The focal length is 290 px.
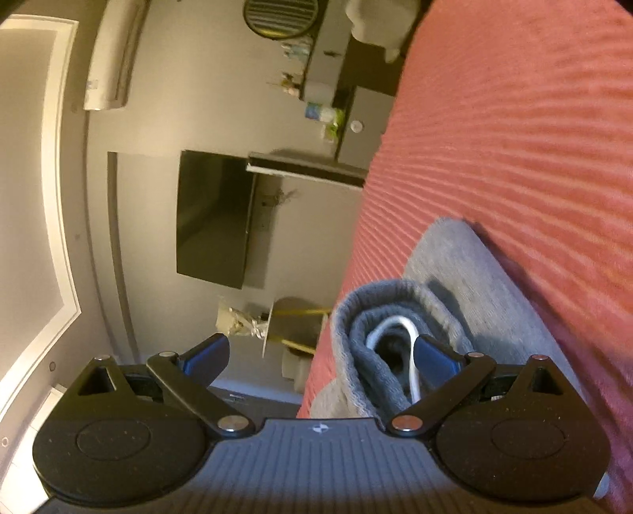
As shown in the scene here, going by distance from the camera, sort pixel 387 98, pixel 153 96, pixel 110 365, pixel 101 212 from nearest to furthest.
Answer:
1. pixel 110 365
2. pixel 387 98
3. pixel 153 96
4. pixel 101 212

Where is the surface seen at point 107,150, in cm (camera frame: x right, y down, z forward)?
(-161.2, -87.0, 163.8)

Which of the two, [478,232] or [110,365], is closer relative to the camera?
[110,365]

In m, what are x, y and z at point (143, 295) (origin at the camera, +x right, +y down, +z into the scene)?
(-1.569, 0.263, 2.241)

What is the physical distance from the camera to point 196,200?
1.839 metres

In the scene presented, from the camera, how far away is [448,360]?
0.308 feet

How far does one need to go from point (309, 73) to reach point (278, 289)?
154.9 centimetres

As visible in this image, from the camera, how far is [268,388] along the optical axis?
2681 mm

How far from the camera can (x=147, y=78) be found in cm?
142.1

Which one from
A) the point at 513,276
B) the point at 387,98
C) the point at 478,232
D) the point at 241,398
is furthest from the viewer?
the point at 241,398

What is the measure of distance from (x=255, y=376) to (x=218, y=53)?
8.745ft

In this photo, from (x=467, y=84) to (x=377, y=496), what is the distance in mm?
346

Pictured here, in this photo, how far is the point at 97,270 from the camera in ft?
6.772

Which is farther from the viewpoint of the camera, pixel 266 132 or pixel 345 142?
pixel 266 132

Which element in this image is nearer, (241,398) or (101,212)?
(101,212)

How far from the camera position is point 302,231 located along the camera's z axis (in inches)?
79.11

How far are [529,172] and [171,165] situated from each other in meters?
2.062

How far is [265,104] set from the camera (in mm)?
1550

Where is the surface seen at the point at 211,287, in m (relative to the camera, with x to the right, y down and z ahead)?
(-0.859, 0.165, 2.188)

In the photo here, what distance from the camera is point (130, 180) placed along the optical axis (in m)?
1.770

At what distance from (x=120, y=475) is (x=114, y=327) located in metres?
3.117

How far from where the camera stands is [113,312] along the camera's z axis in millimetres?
2256

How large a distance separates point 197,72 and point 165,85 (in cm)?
24.8
